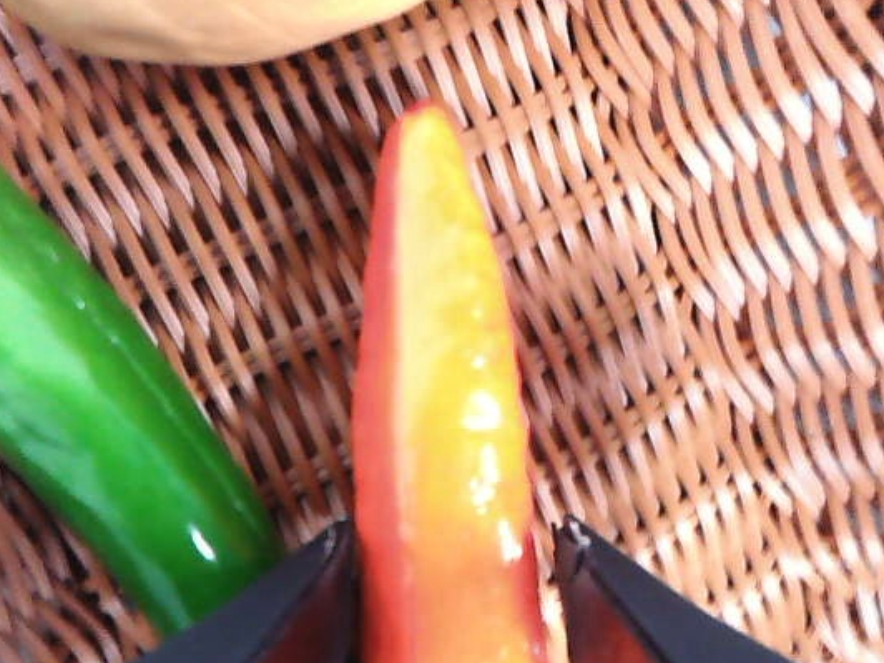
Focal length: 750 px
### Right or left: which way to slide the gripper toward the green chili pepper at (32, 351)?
left

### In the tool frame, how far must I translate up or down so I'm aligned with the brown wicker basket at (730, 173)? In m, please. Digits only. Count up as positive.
0.06

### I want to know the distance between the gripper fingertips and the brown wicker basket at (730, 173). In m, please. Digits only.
0.09

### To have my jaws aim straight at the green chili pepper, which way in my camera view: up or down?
up

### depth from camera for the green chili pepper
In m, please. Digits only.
0.11

